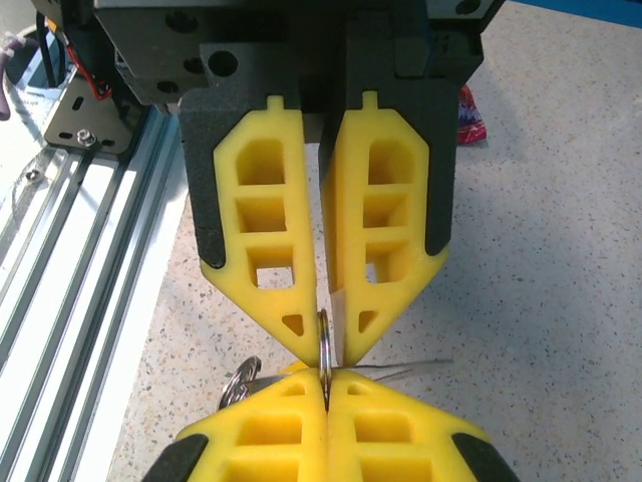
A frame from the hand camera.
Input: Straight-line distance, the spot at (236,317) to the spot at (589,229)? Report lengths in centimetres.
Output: about 34.0 centimetres
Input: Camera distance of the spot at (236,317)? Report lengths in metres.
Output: about 0.293 metres
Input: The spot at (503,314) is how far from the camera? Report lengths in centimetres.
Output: about 32.7 centimetres
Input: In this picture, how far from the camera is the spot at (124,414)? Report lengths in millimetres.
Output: about 258 millimetres
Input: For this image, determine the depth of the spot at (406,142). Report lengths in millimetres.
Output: about 90 millimetres
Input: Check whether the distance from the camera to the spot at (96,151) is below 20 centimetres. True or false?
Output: false
